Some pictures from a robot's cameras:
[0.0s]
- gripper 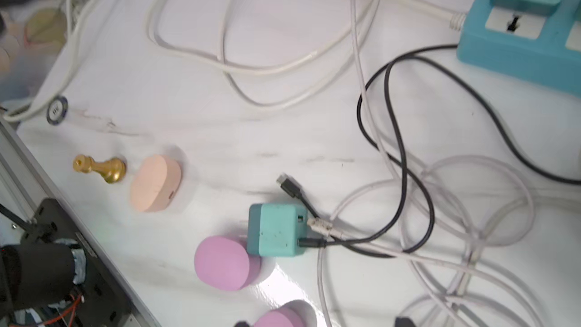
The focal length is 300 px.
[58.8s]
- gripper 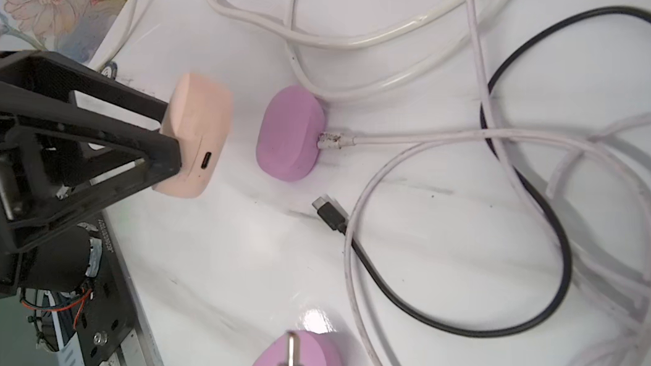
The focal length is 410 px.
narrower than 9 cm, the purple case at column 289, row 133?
yes
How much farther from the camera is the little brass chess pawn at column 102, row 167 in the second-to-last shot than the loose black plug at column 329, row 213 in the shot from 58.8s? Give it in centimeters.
8.5 cm
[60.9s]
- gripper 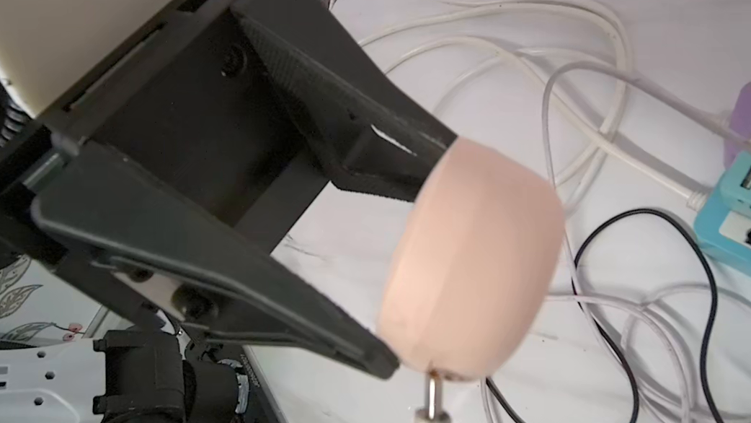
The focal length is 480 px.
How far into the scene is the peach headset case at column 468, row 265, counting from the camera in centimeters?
8.3 cm
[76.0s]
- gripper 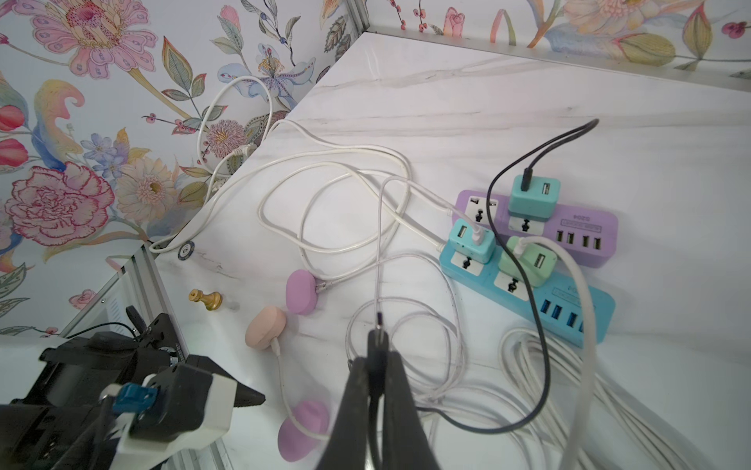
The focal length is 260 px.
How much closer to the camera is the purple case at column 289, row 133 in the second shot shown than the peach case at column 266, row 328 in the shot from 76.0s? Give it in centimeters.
9.7 cm
